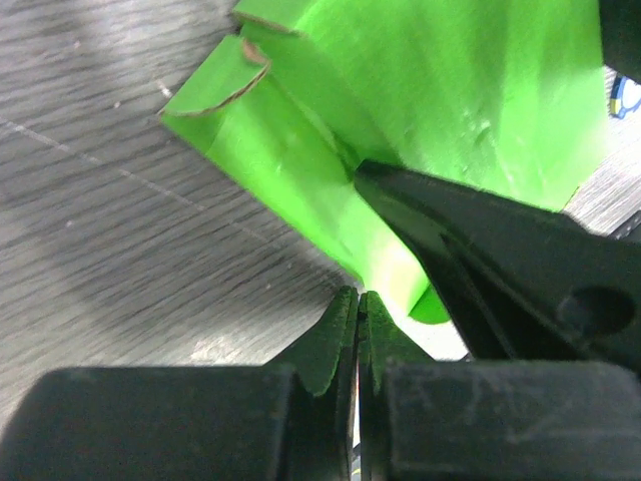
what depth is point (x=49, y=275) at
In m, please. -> 0.094 m
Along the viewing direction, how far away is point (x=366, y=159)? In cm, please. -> 11.1 cm
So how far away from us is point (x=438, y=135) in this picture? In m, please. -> 0.103 m
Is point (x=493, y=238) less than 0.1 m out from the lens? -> Yes
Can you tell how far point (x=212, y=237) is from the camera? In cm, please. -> 11.1 cm
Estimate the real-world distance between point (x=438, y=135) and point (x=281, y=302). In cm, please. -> 6.8 cm
